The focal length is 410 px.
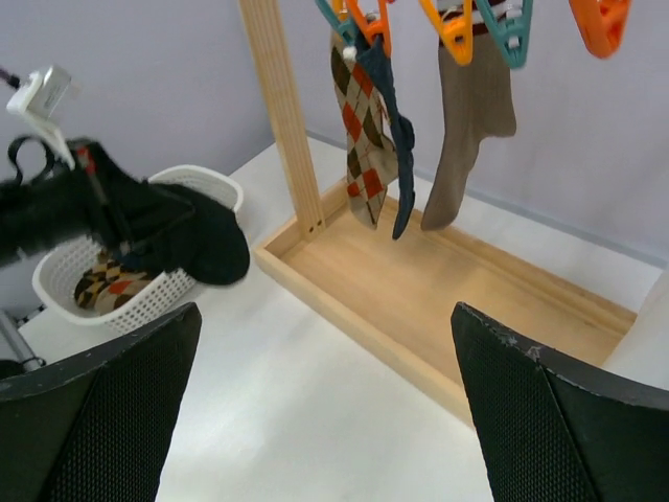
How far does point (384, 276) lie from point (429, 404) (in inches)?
8.52

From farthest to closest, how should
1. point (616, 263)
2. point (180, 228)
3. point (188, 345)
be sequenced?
point (616, 263)
point (180, 228)
point (188, 345)

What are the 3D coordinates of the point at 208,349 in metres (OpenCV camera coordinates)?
(-0.194, 0.147, 0.630)

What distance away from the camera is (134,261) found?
27.34 inches

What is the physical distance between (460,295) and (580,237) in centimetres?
23.9

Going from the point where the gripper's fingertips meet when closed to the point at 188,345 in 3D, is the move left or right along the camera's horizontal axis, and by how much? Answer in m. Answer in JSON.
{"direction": "left", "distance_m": 0.045}

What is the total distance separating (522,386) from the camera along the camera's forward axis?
9.6cm

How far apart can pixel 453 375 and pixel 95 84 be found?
29.99 inches

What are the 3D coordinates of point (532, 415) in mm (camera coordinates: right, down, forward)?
(45, 36, 91)

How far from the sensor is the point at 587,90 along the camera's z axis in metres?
0.56

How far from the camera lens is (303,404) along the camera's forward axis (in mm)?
550

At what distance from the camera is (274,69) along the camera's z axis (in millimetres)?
520

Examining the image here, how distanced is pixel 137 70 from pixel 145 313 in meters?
0.46

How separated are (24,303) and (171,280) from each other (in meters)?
0.36

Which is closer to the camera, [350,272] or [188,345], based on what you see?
[188,345]

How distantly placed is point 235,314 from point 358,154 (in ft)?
1.10

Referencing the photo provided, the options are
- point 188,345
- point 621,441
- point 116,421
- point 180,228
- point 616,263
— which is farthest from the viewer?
point 616,263

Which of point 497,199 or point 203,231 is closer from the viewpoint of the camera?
point 203,231

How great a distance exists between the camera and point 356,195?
0.55 metres

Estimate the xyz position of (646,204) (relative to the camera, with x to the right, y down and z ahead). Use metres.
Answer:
(0.462, -0.074, 0.599)

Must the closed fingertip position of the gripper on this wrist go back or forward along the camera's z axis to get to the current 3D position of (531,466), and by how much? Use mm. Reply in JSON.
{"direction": "back", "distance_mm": 58}

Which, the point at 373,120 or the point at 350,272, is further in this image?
the point at 350,272

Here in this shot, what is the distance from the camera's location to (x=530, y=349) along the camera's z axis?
100mm

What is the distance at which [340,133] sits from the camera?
3.133 feet

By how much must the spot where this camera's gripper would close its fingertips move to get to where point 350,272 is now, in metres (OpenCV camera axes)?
(0.031, 0.010, 0.538)

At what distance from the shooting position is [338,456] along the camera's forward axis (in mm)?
499

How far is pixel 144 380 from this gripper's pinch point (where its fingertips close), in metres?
0.07
